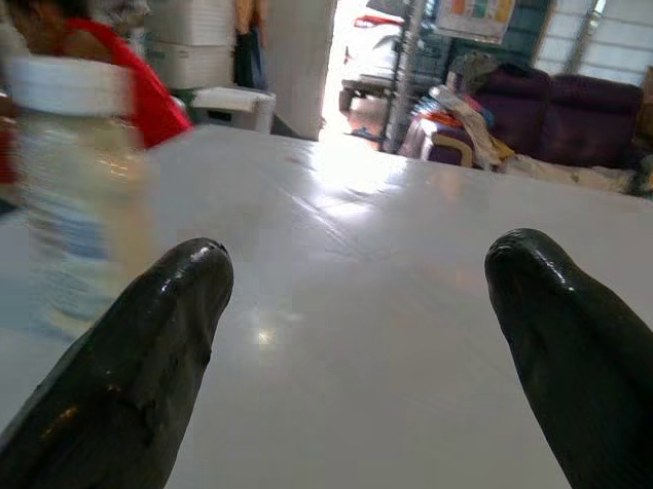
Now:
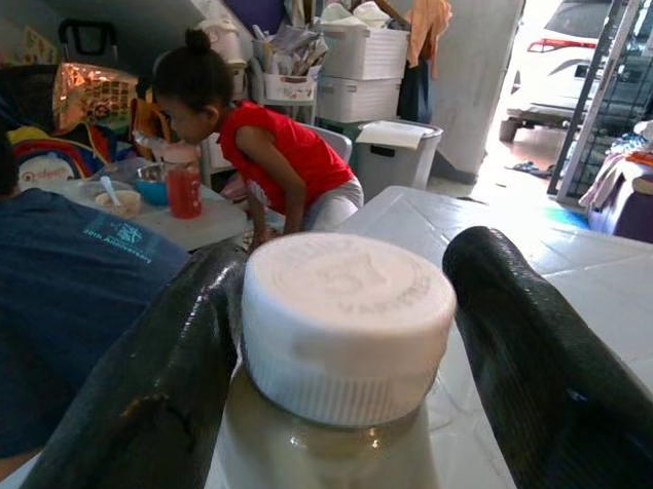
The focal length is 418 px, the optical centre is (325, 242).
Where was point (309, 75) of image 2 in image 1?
[133, 37]
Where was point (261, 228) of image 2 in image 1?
hidden
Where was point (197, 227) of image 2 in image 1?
hidden
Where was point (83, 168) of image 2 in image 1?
out of view
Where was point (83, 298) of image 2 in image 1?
out of view
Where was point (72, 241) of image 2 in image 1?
out of view
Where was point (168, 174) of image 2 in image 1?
out of view
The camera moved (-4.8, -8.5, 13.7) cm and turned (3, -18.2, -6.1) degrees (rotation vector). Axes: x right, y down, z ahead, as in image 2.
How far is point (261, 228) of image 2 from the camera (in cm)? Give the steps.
In image 1: hidden, so can't triangulate
Depth ~ 119.6 cm
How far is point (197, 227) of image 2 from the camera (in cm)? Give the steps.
In image 1: hidden, so can't triangulate
Depth ~ 99.4 cm
